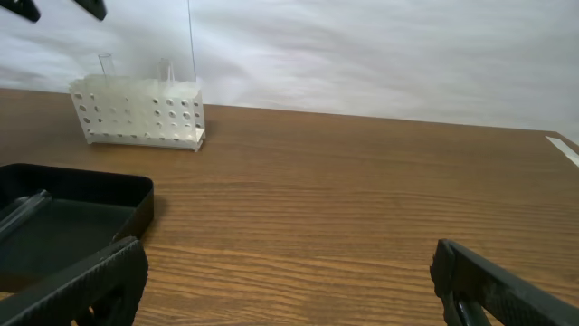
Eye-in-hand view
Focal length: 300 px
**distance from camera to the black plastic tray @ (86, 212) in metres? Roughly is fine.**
0.34 metres.

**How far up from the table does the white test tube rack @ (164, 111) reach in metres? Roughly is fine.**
0.09 metres.

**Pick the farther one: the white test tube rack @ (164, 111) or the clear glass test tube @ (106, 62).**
The clear glass test tube.

